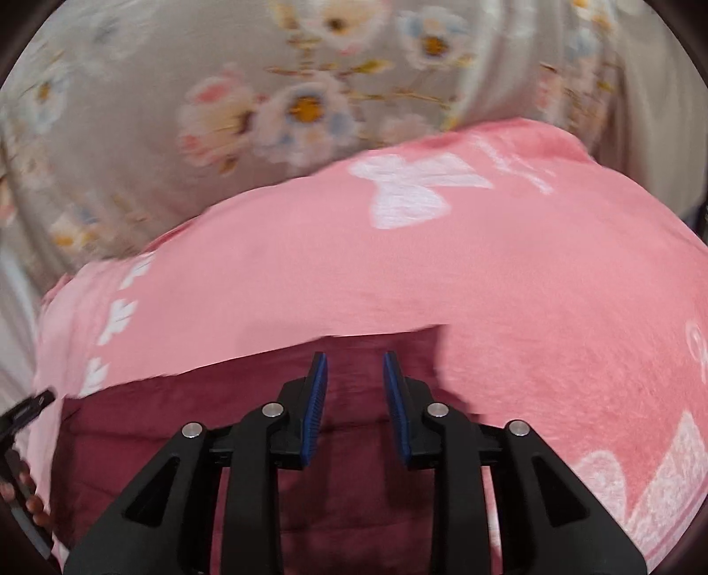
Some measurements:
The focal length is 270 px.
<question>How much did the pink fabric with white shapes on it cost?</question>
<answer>Can't tell from the photo.</answer>
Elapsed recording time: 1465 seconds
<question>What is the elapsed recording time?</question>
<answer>The elapsed recording time is 1465 seconds.</answer>
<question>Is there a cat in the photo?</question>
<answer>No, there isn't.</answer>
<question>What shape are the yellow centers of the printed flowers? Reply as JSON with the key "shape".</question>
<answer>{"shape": "round"}</answer>
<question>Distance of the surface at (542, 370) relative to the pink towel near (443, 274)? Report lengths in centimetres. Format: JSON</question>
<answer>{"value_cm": 14.8}</answer>
